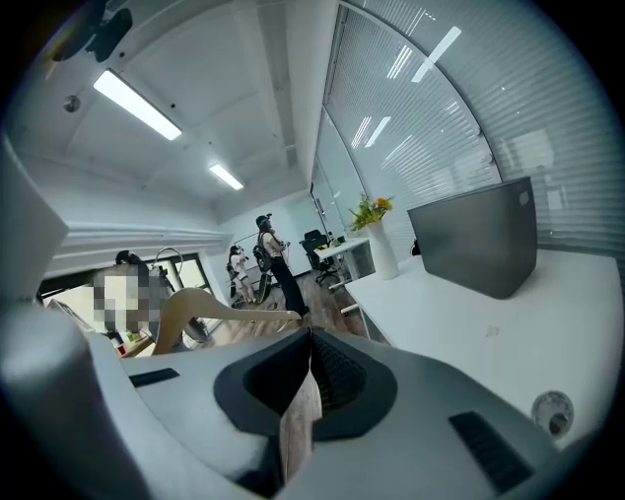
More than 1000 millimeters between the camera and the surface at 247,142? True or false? true
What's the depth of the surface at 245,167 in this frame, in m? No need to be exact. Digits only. 3.42
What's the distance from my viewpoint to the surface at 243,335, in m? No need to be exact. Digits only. 2.08
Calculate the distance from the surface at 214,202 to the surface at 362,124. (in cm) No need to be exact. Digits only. 467
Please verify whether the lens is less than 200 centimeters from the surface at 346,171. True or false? true
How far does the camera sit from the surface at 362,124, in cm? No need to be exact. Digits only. 94
